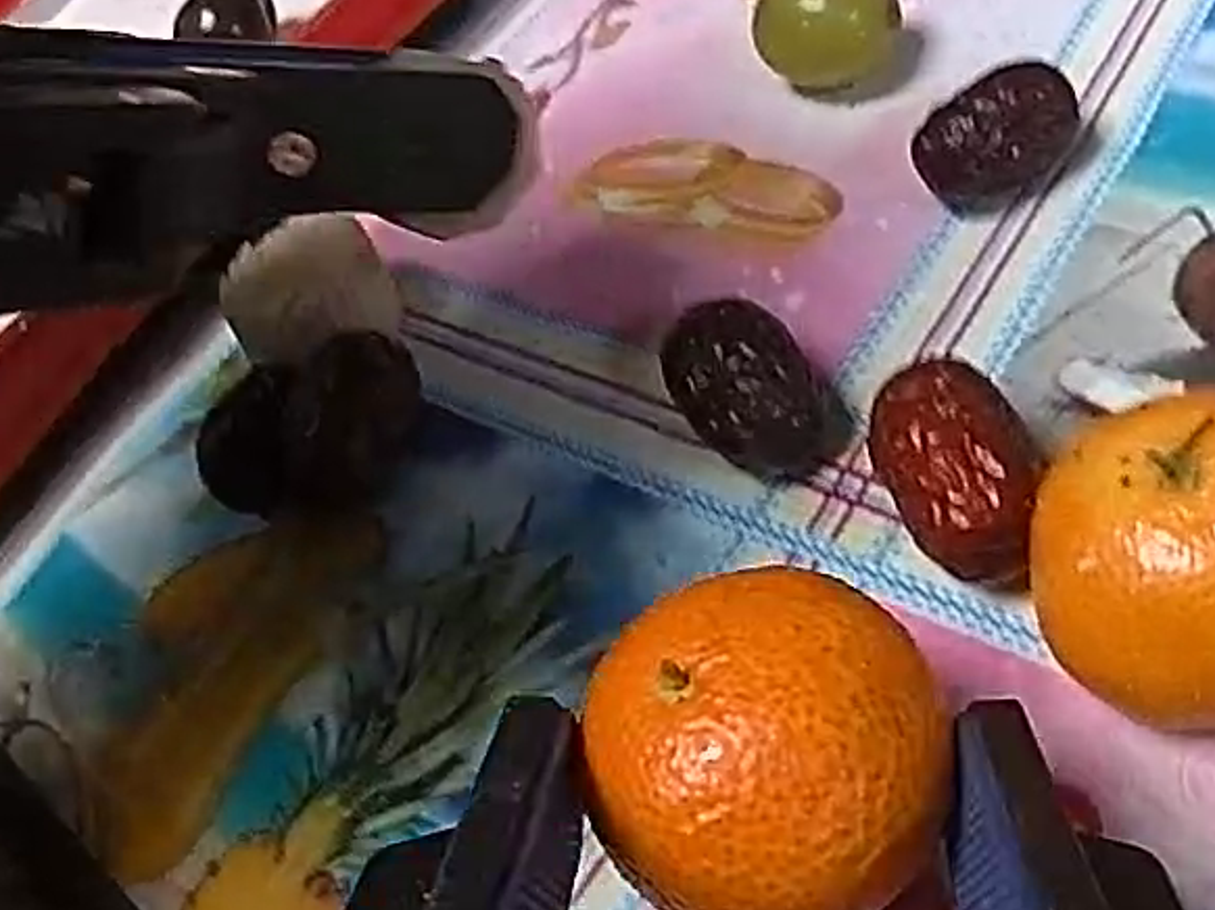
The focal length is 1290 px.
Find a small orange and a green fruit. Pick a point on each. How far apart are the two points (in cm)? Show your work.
Small orange: pixel (760, 725), depth ≈ 10.7 cm
Green fruit: pixel (829, 19), depth ≈ 21.5 cm
Offset across the image ≈ 9.5 cm
Depth offset = 21.5 - 10.7 = 10.8 cm
Total distance = sqrt(offset across the image^2 + depth offset^2) = sqrt(9.5^2 + 10.8^2) = 14.4 cm
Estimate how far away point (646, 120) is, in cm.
24.1
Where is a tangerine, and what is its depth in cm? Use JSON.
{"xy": [1201, 556], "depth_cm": 11.8}
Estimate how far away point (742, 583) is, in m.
0.120
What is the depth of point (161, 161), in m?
0.098
